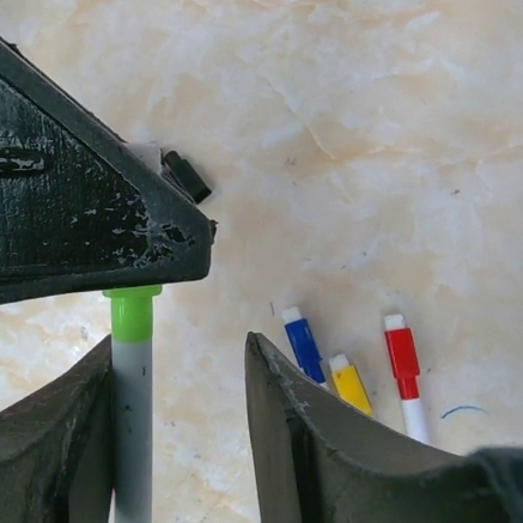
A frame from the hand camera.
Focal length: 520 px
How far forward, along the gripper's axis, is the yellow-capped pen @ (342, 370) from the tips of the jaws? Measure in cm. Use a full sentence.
Along where the gripper points, the separation between its tips and the yellow-capped pen @ (342, 370) is 4.8cm.
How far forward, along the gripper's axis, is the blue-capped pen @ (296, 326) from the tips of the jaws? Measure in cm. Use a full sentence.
Along where the gripper points, the separation between its tips and the blue-capped pen @ (296, 326) is 6.9cm.
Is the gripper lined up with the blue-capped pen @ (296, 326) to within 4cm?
No.
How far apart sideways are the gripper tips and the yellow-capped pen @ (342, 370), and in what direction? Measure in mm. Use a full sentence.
Relative to the jaws, the side-to-side position of the yellow-capped pen @ (342, 370) is 74mm to the right.
